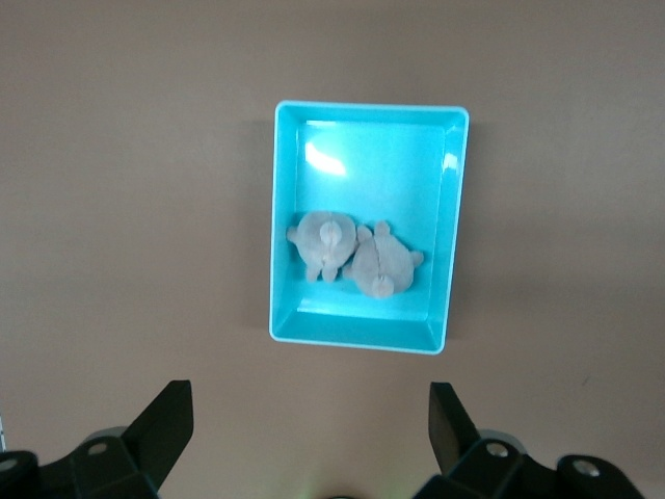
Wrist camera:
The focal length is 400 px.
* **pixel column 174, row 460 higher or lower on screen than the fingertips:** lower
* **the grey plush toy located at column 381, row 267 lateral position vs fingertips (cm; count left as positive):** -7.5
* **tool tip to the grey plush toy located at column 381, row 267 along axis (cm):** 40.9
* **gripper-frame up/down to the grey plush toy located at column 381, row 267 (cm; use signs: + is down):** -0.7
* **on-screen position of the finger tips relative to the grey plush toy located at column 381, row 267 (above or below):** below
